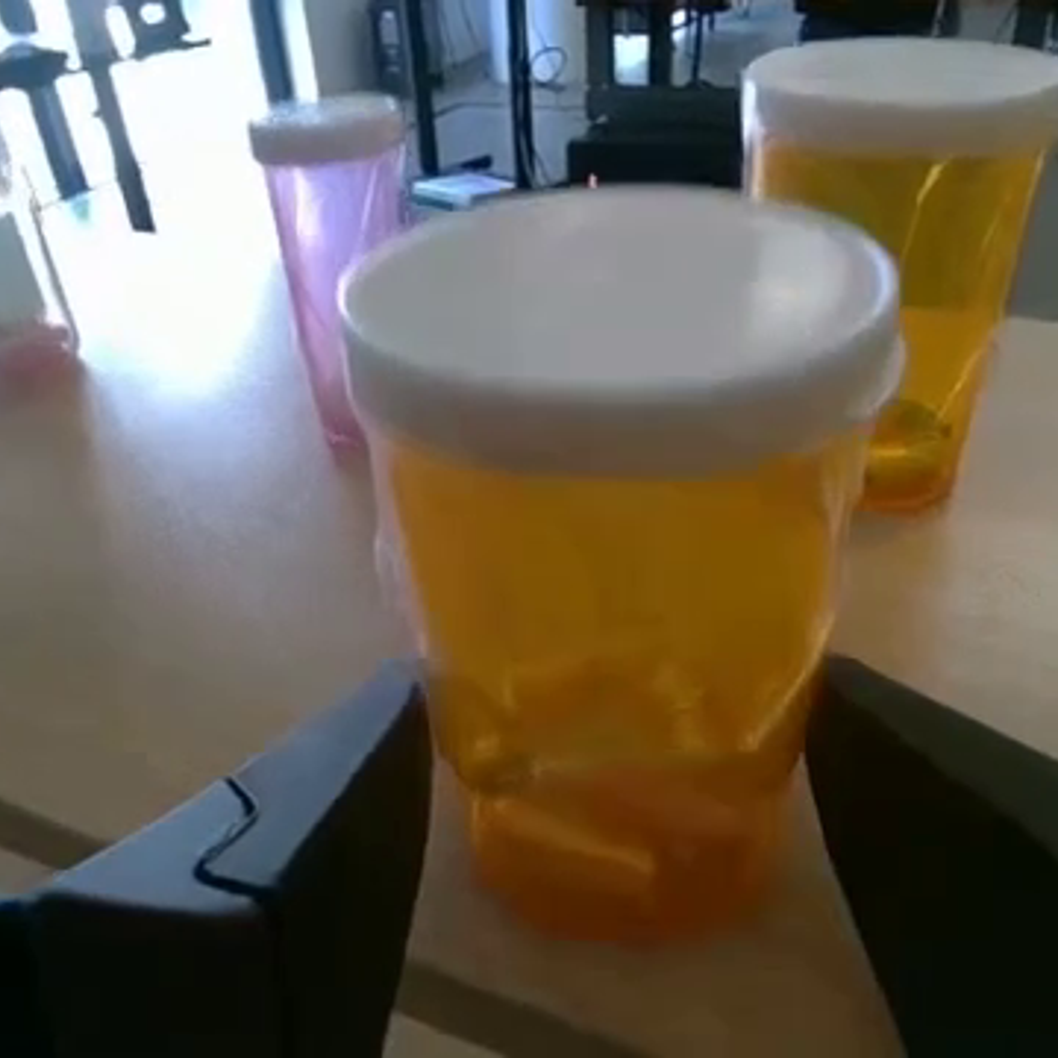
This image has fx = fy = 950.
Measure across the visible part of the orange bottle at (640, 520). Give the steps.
Physical size: about 7.5 cm
Opposite edges: (609, 190), (679, 933)
Size in pixels = sqrt((679 - 609)^2 + (933 - 190)^2) = 746 px
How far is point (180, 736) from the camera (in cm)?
12.7
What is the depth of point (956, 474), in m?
0.166
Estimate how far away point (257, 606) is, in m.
0.150
